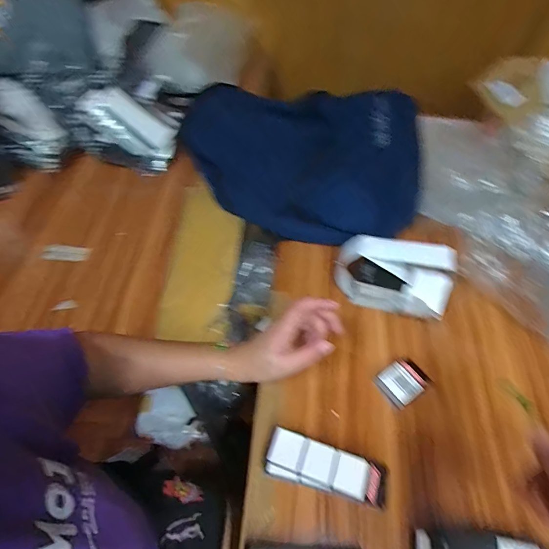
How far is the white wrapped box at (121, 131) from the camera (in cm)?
65.3
